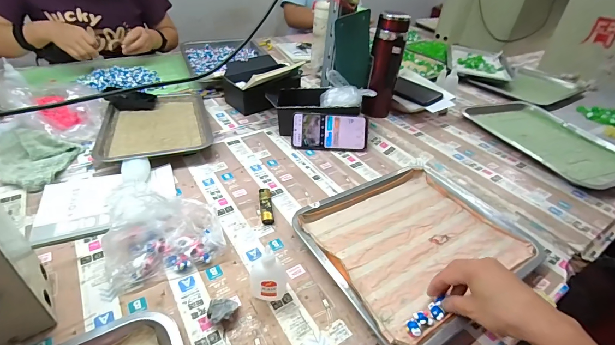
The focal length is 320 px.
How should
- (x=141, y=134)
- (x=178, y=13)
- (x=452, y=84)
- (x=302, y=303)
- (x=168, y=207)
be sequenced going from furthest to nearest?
(x=178, y=13), (x=452, y=84), (x=141, y=134), (x=168, y=207), (x=302, y=303)

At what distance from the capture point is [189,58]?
97.4 cm

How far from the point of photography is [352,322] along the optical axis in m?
0.388

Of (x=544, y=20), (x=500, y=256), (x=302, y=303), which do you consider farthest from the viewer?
(x=544, y=20)

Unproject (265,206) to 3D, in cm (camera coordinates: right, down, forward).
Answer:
(-6.9, 5.6, 52.3)

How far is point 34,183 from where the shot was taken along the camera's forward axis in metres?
0.523

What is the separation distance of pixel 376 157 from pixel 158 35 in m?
0.820

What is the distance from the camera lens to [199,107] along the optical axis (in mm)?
788

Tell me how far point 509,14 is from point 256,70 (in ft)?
3.079

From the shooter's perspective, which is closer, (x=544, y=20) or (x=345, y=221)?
(x=345, y=221)

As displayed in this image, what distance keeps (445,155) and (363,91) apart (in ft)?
0.701

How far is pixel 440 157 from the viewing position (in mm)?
650

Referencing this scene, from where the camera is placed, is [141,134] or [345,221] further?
[141,134]

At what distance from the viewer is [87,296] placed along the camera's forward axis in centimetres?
39.1

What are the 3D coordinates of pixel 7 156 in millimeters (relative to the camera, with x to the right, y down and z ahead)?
(-534, -28, 571)

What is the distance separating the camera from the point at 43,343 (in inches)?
13.62

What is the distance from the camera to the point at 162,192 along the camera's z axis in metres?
0.541

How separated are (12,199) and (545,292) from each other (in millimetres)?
819

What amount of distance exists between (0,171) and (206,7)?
2081 mm

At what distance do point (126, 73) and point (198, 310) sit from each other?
75.3 cm

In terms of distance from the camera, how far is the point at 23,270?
0.362 meters

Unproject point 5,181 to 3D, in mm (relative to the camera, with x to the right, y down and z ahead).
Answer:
(-499, 15, 529)

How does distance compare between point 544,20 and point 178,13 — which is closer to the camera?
point 544,20
